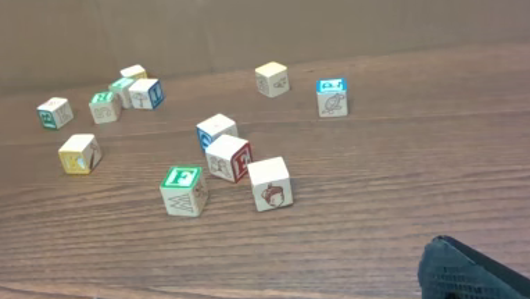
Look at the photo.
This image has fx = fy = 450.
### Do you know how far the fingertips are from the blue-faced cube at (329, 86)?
16.1 in.

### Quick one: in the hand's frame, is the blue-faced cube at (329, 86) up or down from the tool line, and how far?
Down by 4.8 in.

